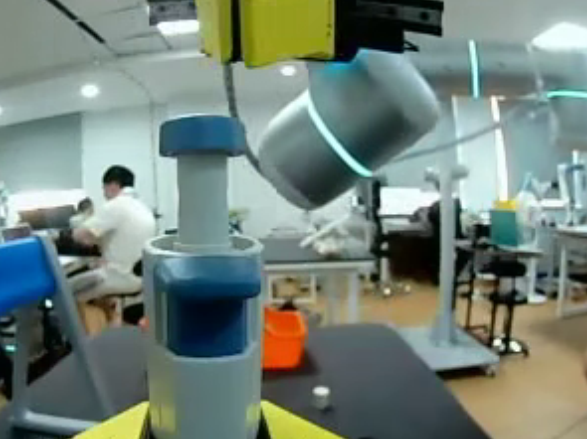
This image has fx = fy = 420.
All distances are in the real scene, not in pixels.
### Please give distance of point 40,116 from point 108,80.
1.69 m.

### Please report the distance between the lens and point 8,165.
5.21 m.

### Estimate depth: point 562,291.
3.32 m.

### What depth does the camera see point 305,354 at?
0.79 m.

